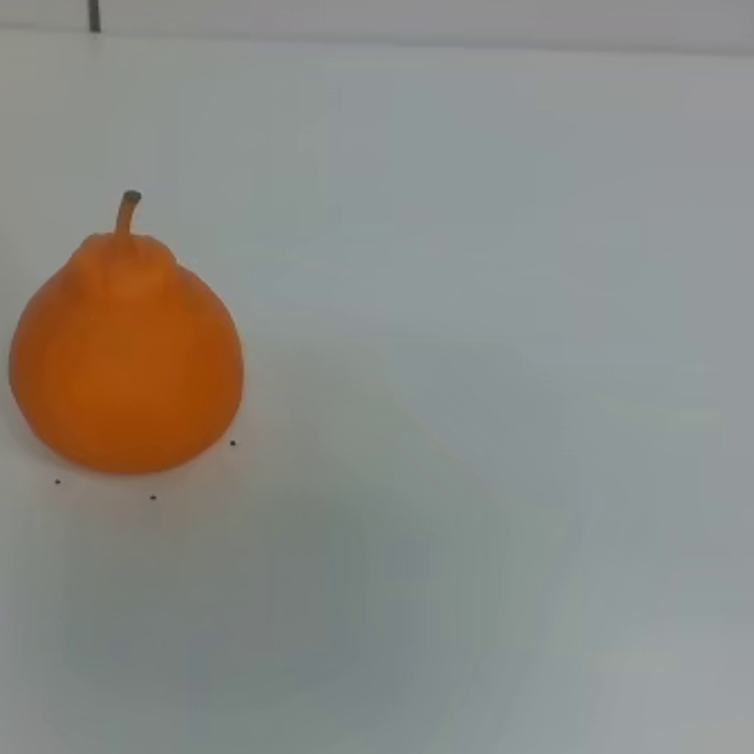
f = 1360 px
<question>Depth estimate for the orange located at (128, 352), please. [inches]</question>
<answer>about 18.1in</answer>
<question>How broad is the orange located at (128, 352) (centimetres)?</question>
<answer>about 8.0cm</answer>
